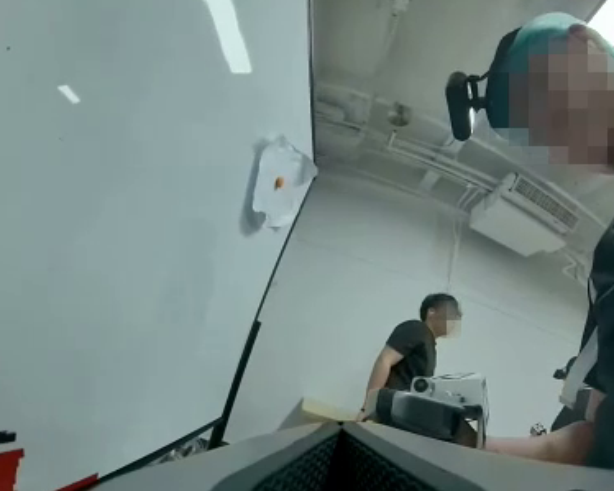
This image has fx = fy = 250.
Find the distance between the spot at pixel [363, 94] and the spot at pixel [289, 339]. [m]
distance from the spot at pixel [363, 94] to the spot at pixel [289, 339] is roughly 2.17 meters
Which would the camera see as farther away: the spot at pixel [296, 304] or the spot at pixel [297, 385]?
Looking at the spot at pixel [296, 304] and the spot at pixel [297, 385], the one further back is the spot at pixel [296, 304].
Please report the distance between the lens and the spot at pixel [363, 94]. [m]
The camera sees the spot at pixel [363, 94] at a depth of 1.92 meters.
what is distance of the spot at pixel [361, 324] to the camera
[m]
The image puts the spot at pixel [361, 324] at a depth of 2.12 meters.
For this image, is the spot at pixel [189, 146] less than 0.18 meters away from the camera?
no
